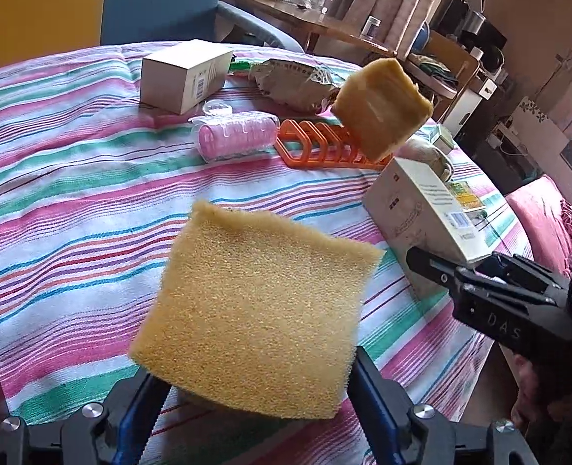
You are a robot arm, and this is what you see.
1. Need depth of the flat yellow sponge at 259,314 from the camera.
8.9 centimetres
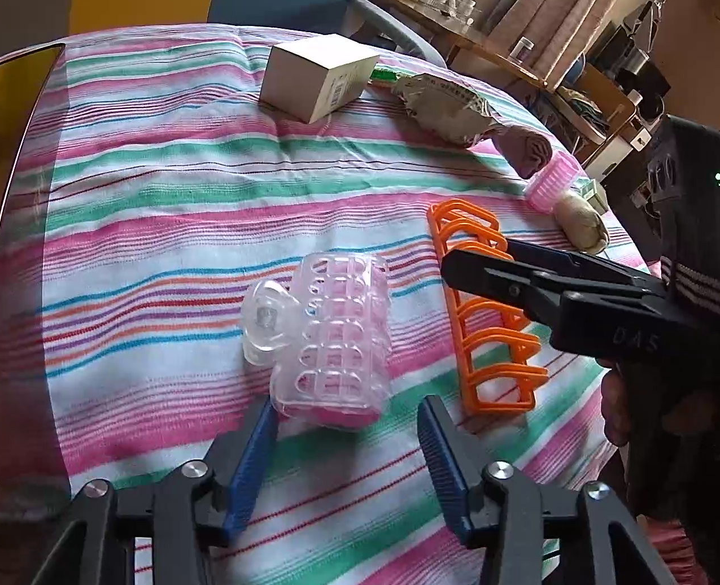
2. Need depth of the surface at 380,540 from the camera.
10.9 centimetres
